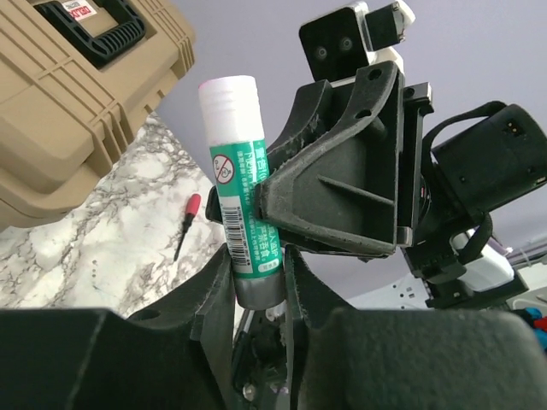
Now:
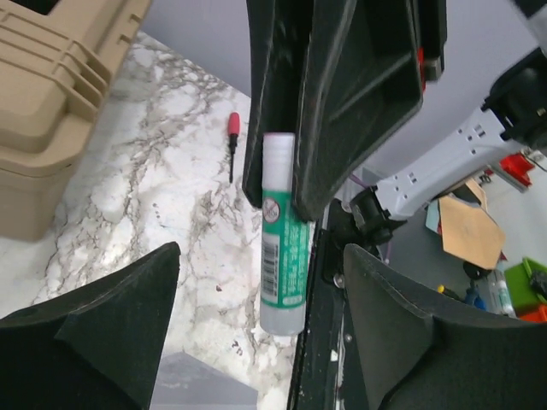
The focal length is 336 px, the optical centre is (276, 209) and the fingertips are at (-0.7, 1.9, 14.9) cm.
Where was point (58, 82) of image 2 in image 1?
[94, 135]
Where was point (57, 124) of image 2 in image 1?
[74, 172]
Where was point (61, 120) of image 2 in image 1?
[77, 168]
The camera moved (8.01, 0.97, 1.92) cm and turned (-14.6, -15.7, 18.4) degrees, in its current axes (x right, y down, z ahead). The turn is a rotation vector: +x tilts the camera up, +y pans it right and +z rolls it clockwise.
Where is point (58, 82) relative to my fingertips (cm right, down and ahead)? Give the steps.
In image 1: (94, 135)
Lens distortion: small
Corrected for the turn = (94, 135) rotated by (14.6, 15.7, -18.4) degrees = (165, 100)
Shift in x = 165 − 58 = 107 px
Pixels from centre = 165 − 276 = -111 px
Depth = (focal length × move right − pixels from centre × move ahead) / shift = (336 × 8.01 − (-111) × 1.92) / 107 = (2691.36 − (-213.12)) / 107 = 2904.48 / 107 = 27.1 cm
Right of the camera ≈ -17.8 cm
Down from the camera ≈ -10.4 cm
From the fingertips = (right, down, depth) − fingertips = (-17.8, -10.4, 27.1) − (-0.7, 1.9, 14.9) = (-17.1, -12.3, 12.2) cm
If I closed now, would that point be between the fingertips? no
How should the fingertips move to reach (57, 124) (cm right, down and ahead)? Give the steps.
In image 1: (74, 172)
Lens distortion: small
Corrected for the turn = (74, 172) rotated by (14.6, 15.7, -18.4) degrees = (164, 140)
Shift in x = 164 − 57 = 107 px
Pixels from centre = 164 − 276 = -112 px
Depth = (focal length × move right − pixels from centre × move ahead) / shift = (336 × 8.01 − (-112) × 1.92) / 107 = (2691.36 − (-215.04)) / 107 = 2906.4 / 107 = 27.2 cm
Right of the camera ≈ -18.0 cm
Down from the camera ≈ -6.9 cm
From the fingertips = (right, down, depth) − fingertips = (-18.0, -6.9, 27.2) − (-0.7, 1.9, 14.9) = (-17.3, -8.8, 12.3) cm
If I closed now, would that point be between the fingertips? no
